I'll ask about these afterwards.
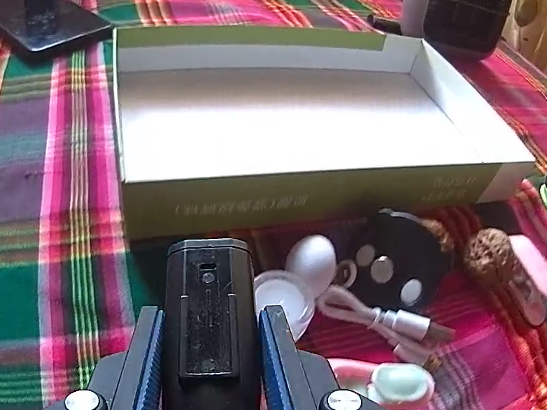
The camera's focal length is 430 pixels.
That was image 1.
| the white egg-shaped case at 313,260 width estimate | 21 mm |
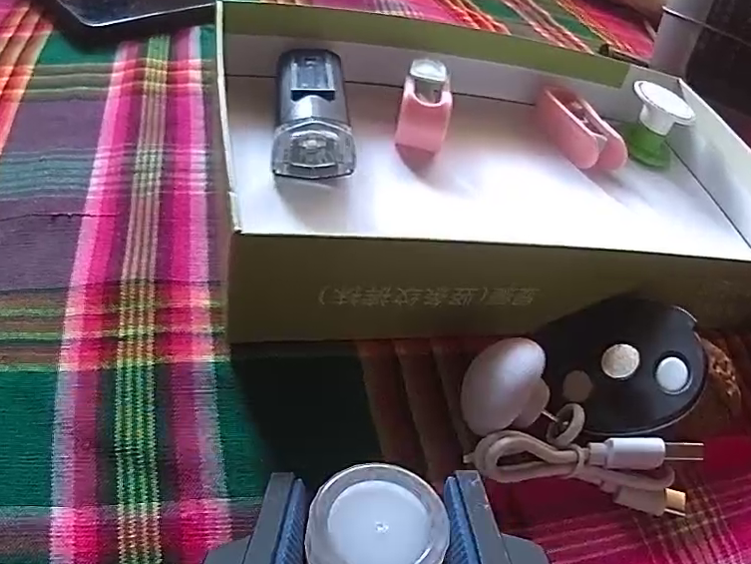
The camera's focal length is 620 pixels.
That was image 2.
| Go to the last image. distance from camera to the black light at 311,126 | 185 mm |
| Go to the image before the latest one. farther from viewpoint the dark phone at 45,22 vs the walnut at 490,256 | The dark phone |
